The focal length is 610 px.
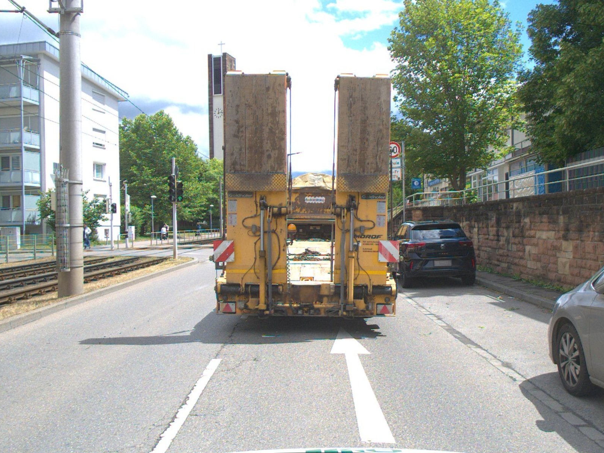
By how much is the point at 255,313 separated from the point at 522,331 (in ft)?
12.5

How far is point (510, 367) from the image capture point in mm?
6436

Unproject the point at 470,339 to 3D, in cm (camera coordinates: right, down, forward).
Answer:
(229, 146, 819)

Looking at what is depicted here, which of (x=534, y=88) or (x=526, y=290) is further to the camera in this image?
(x=534, y=88)

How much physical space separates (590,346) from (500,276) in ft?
32.7

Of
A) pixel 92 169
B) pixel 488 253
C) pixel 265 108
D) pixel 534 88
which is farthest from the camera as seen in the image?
pixel 92 169

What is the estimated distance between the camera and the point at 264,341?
807 cm

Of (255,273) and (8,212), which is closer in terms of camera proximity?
(255,273)

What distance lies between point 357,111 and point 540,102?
1325 cm

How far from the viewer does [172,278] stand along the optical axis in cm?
1730

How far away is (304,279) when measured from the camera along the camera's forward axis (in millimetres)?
8786

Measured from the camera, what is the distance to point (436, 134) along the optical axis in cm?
2619

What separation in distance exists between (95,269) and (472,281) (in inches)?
573

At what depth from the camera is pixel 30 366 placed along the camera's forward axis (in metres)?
6.68

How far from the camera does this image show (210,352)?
747 cm

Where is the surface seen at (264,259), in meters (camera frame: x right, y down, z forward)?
(-0.50, 0.43, 8.29)

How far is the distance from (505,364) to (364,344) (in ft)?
6.19

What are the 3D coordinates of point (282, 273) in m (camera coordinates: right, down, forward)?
(-0.27, 0.62, 8.46)

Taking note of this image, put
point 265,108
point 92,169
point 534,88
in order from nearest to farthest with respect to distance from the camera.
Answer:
1. point 265,108
2. point 534,88
3. point 92,169

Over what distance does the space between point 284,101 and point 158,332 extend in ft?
11.8

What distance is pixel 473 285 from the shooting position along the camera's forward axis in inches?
572

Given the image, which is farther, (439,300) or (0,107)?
(0,107)

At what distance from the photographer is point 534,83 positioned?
19451 millimetres
